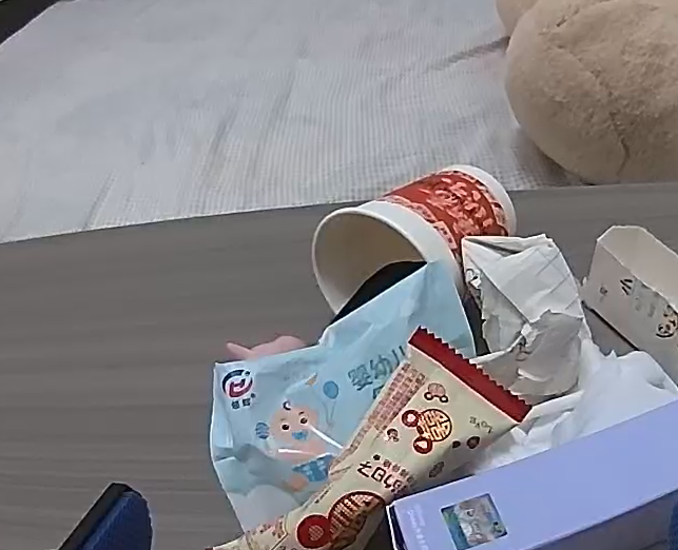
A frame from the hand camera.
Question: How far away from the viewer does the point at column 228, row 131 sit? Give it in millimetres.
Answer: 710 millimetres

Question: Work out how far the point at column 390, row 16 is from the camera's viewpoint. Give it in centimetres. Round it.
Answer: 95 centimetres

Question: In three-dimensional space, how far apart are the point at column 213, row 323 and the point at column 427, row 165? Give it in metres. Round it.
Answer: 0.33 metres

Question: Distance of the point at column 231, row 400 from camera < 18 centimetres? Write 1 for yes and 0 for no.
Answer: 0

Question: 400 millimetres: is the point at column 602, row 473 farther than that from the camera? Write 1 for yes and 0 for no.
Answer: 0

